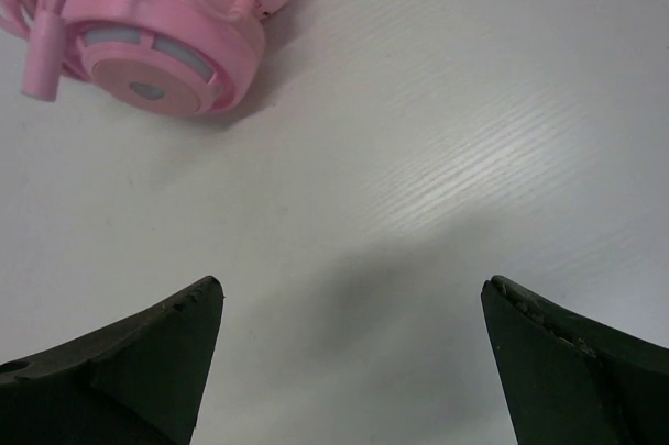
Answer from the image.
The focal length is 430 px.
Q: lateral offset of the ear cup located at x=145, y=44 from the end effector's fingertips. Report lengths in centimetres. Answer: left: 9.3
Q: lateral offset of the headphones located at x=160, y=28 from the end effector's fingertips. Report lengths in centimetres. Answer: left: 8.4
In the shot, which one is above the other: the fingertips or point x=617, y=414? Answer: The fingertips
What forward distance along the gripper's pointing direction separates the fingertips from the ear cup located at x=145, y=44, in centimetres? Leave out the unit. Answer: 10.8
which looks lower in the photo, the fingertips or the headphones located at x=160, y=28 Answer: The fingertips
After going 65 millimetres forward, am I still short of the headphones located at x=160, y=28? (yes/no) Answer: Yes
